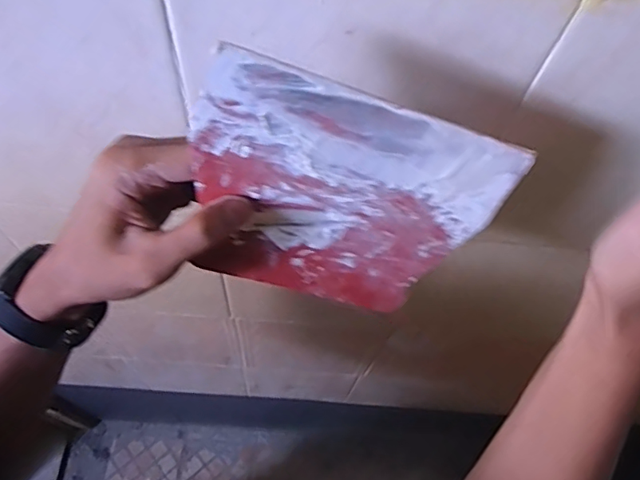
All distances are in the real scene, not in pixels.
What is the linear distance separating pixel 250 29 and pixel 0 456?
1636 mm

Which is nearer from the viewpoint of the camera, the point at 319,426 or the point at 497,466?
the point at 497,466

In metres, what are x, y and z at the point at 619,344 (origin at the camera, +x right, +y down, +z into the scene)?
(0.123, 0.043, 0.220)

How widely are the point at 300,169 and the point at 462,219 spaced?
0.336 feet

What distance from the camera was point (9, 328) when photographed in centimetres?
32.8

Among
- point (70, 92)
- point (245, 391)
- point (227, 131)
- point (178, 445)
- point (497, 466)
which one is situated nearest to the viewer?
point (227, 131)

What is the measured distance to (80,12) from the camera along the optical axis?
0.918ft

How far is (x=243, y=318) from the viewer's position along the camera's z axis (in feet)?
2.304

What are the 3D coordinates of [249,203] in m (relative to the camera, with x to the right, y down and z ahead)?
(-0.038, -0.020, 0.290)

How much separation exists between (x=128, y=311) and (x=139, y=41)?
456mm

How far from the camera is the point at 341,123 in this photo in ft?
0.869

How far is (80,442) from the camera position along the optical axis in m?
1.573

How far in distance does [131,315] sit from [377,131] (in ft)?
1.728

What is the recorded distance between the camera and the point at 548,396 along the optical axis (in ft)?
0.841

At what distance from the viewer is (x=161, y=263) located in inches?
10.82

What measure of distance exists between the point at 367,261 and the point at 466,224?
0.062 metres

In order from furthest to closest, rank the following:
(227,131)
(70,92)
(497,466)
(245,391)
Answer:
(245,391) > (70,92) > (497,466) > (227,131)

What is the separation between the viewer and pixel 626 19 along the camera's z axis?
0.855 feet

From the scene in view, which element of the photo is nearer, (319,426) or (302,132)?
(302,132)

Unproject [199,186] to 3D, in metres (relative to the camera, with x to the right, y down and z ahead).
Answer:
(-0.063, -0.028, 0.281)

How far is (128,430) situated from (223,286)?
121.2 cm

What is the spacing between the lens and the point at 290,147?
0.890ft
